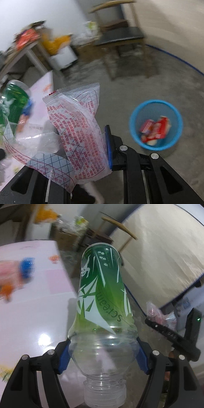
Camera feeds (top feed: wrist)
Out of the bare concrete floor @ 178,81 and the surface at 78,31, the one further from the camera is the surface at 78,31.
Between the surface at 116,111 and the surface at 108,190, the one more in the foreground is the surface at 108,190.
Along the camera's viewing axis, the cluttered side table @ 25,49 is 21.9 inches out.
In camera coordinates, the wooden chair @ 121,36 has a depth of 23.9 inches.
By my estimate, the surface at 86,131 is 3.5 inches from the camera.
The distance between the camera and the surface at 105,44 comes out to 25.6 inches.
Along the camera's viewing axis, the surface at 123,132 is 25.0 inches out.
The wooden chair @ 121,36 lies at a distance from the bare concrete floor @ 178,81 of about 23.4 inches.
